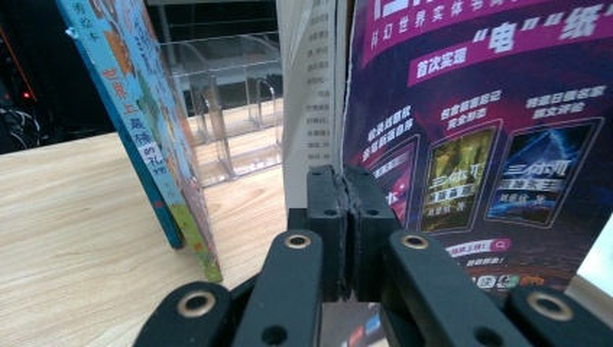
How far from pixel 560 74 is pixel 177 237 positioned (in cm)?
27.1

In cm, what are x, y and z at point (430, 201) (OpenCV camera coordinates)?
(5.7, 1.3, 14.7)

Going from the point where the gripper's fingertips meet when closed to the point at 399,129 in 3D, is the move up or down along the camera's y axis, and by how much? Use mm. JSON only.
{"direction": "up", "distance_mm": 24}

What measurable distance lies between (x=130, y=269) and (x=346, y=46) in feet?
0.826

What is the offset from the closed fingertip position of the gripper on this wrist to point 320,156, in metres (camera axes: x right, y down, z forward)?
(-0.005, -0.014, 0.004)

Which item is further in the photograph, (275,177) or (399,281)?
(275,177)

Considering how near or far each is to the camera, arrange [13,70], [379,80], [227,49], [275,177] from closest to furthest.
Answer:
[379,80] < [275,177] < [227,49] < [13,70]

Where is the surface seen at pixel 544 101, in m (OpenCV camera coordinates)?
(0.093, -0.029, 0.123)

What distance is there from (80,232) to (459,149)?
1.053ft

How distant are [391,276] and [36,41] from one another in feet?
6.562

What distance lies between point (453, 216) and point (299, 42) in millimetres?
115

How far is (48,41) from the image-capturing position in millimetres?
1447

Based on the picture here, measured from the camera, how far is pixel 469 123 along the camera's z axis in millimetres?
125

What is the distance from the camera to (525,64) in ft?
0.419

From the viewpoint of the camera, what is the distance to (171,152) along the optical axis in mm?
203

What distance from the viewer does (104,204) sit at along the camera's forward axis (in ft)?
1.047

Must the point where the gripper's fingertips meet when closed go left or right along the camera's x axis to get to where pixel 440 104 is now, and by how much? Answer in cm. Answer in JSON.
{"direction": "right", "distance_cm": 4.0}

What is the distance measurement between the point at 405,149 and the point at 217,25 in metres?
1.912

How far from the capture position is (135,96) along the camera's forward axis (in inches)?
6.10

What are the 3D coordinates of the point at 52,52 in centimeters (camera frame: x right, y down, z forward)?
(-121.0, -57.8, 147.8)

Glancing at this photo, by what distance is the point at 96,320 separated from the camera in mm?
217

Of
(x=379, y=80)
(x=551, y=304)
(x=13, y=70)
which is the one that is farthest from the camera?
(x=13, y=70)

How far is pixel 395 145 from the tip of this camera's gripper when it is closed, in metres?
0.030

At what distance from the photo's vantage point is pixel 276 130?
45.1cm

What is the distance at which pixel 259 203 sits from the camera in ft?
1.056

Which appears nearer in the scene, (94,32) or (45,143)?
(94,32)

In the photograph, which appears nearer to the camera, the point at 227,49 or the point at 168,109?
the point at 168,109
